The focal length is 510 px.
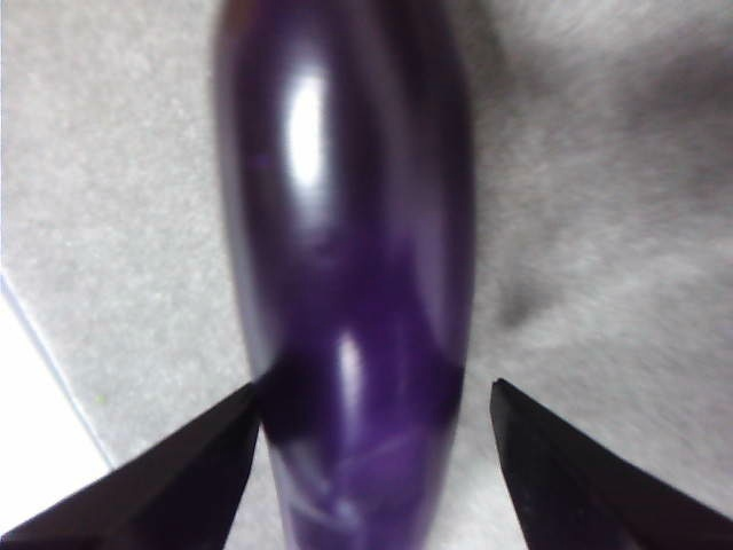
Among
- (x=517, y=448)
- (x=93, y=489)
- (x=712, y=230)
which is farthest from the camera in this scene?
(x=712, y=230)

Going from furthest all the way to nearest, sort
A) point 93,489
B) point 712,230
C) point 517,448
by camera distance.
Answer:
1. point 712,230
2. point 517,448
3. point 93,489

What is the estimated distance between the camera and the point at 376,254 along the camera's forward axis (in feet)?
0.286

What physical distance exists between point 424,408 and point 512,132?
0.066m

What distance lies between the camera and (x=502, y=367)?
0.141 metres

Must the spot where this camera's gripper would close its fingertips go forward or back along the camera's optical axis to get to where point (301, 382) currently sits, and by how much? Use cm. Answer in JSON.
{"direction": "back", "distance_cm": 2.7}

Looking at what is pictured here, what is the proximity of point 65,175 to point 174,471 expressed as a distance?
0.092 m

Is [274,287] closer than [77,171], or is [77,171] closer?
[274,287]

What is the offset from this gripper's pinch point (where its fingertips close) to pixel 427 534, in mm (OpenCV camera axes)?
(12, 35, 6)

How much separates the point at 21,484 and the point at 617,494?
0.186 meters

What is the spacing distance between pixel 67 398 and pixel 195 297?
0.057 m

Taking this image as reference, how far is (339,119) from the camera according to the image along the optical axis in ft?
0.266

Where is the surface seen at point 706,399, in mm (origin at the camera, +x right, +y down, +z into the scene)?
(88, 33, 138)

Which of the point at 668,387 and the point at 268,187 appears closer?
the point at 268,187

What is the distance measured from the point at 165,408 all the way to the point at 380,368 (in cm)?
9.3

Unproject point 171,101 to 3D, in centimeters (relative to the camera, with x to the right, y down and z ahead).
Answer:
(-5.0, -4.2, 12.6)

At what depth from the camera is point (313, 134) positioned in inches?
3.21

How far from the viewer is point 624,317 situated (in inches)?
5.22

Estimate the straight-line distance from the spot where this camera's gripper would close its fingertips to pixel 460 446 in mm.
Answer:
42

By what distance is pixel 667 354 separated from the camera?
0.135 m

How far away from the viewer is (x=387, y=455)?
0.100 m

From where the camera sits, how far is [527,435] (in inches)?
3.74

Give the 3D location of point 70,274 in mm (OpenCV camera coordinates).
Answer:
(-85, 0, 144)

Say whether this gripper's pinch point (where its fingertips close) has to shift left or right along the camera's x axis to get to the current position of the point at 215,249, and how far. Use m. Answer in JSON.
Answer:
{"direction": "left", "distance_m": 0.043}

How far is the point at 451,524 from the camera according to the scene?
0.161 metres

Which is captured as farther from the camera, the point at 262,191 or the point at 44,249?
the point at 44,249
